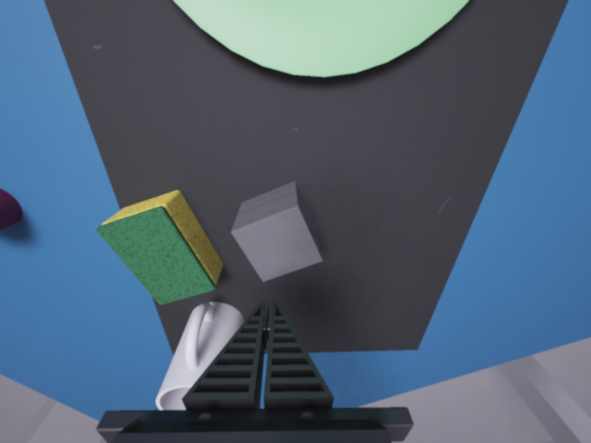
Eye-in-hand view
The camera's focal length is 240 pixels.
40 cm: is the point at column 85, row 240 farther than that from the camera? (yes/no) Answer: no
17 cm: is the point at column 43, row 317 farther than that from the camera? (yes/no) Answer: yes
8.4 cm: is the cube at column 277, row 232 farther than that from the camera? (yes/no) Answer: yes
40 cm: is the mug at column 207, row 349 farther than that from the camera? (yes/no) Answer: no
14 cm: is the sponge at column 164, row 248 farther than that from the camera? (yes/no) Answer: yes
